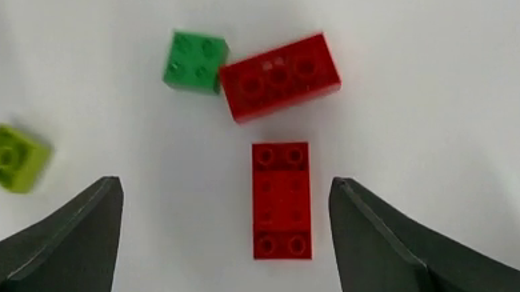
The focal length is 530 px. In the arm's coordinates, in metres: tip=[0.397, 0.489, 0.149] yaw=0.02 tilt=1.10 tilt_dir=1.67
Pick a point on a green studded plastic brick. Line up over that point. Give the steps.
Green studded plastic brick: pixel (14, 159)
Where the gripper would land: (266, 214)
Error right in the image: about -0.149 m
Error up in the image: about 0.034 m
Image right, in the arm's axes = (cos(yaw), sin(yaw)) = (cos(0.02), sin(0.02)) = (1.000, 0.020)
Image up, in the arm's axes = (-sin(yaw), cos(yaw)) = (-0.020, 1.000)
Move = error right * image right + error up * image up = -0.149 * (1.000, 0.020) + 0.034 * (-0.020, 1.000) = (-0.150, 0.031) m
Goal = tip + move = (0.397, 0.489) + (-0.150, 0.031) = (0.247, 0.520) m
Length of the move = sqrt((-0.150)^2 + 0.031^2) = 0.153 m
Already lined up (within 0.02 m)? 0.153 >= 0.02, so no
